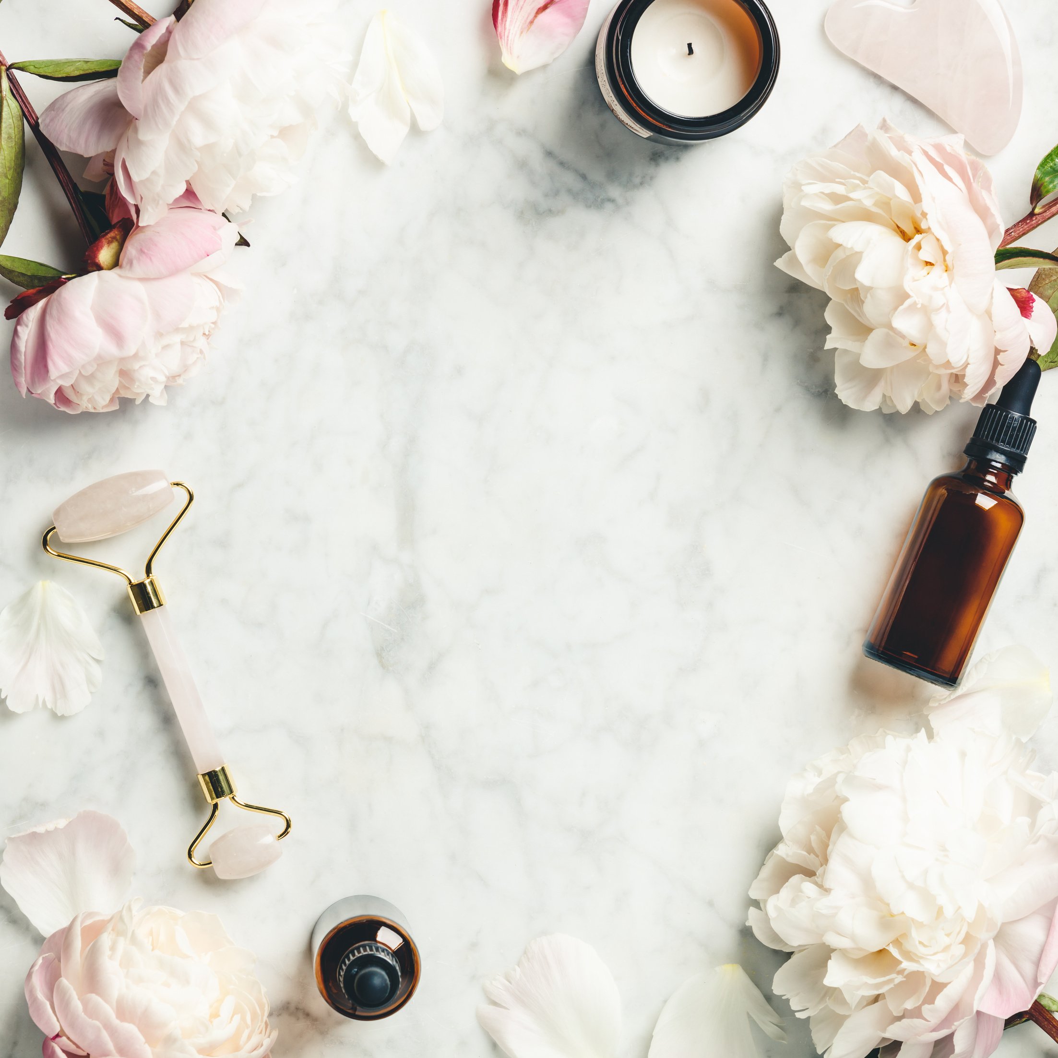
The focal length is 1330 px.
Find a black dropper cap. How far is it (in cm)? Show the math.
Location: (1008, 421)
Edge pixels: (992, 459), (1034, 360)
Span in pixels = sqrt((1034 - 992)^2 + (459 - 360)^2) = 108 px
Actual span ≈ 3.7 cm
Distance = focal length * actual span / span in pixels = 1330 * 3.7 / 108 = 45.6 cm
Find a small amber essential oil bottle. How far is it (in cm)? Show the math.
Location: (958, 547)
Edge pixels: (908, 671), (1031, 360)
Span in pixels = sqrt((1031 - 908)^2 + (671 - 360)^2) = 334 px
Actual span ≈ 11.9 cm
Distance = focal length * actual span / span in pixels = 1330 * 11.9 / 334 = 47.4 cm
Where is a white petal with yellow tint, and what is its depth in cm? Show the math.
Location: (395, 86)
Edge pixels: (387, 164), (397, 15)
Span in pixels = sqrt((397 - 387)^2 + (164 - 15)^2) = 149 px
Actual span ≈ 5.2 cm
Distance = focal length * actual span / span in pixels = 1330 * 5.2 / 149 = 46.4 cm
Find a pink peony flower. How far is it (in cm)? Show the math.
Location: (126, 313)
Edge pixels: (22, 394), (231, 224)
Span in pixels = sqrt((231 - 22)^2 + (394 - 224)^2) = 269 px
Actual span ≈ 8.4 cm
Distance = focal length * actual span / span in pixels = 1330 * 8.4 / 269 = 41.5 cm
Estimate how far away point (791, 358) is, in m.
0.488
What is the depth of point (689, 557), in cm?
48.7
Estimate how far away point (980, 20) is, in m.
0.470
